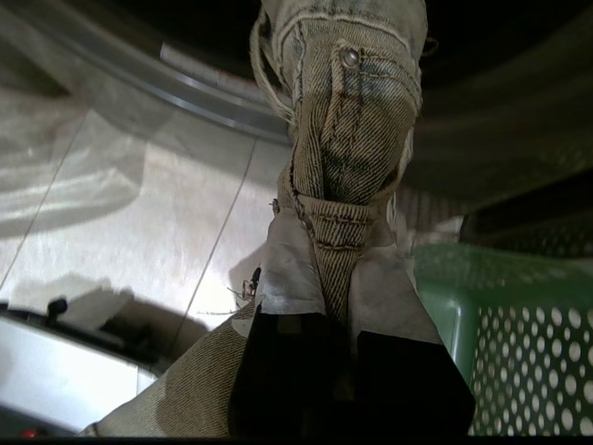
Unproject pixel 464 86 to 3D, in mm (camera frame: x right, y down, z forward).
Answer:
(131, -106, 307)

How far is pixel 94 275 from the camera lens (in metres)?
0.72

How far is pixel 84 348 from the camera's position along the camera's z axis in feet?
1.50

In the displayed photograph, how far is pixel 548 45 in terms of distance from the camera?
246 mm

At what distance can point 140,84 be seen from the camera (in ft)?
1.45

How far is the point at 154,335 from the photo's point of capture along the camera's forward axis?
0.70m

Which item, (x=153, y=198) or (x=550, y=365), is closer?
(x=550, y=365)

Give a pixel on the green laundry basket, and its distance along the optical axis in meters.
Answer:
[537, 347], 0.523 meters

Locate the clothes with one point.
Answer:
(352, 123)

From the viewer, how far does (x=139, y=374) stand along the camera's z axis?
450 mm

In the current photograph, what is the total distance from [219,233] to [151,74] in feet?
1.14

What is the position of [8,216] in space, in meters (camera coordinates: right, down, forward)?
(-0.534, -0.011, 0.729)

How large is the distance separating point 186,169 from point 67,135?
0.791 ft

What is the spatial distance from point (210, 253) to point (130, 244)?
15.0 cm

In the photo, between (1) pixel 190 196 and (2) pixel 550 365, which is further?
(1) pixel 190 196

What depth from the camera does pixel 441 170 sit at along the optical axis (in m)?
0.41

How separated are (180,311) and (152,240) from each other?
0.455 ft

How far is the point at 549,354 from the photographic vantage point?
0.50 metres

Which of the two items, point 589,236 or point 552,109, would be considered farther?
point 589,236
